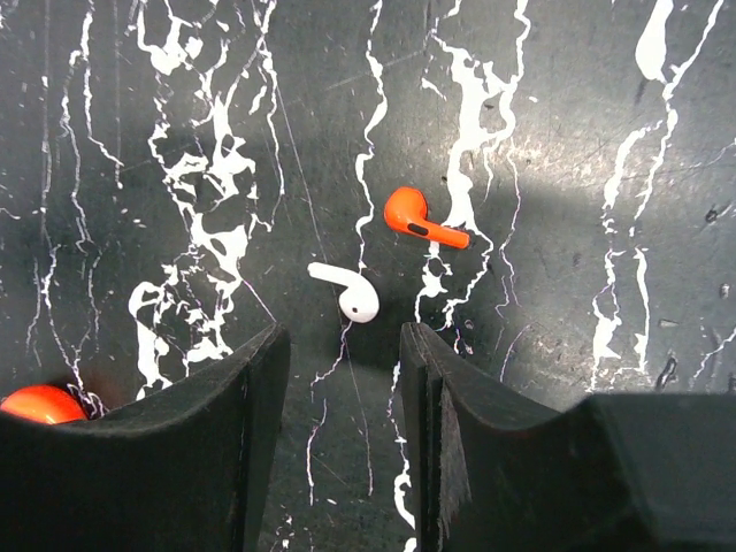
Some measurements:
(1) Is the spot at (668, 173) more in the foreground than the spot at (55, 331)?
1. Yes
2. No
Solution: 1
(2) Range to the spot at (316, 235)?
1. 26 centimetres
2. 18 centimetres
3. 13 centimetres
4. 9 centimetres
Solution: 2
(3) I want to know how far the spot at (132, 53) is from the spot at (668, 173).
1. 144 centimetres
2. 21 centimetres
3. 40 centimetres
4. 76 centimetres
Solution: 2
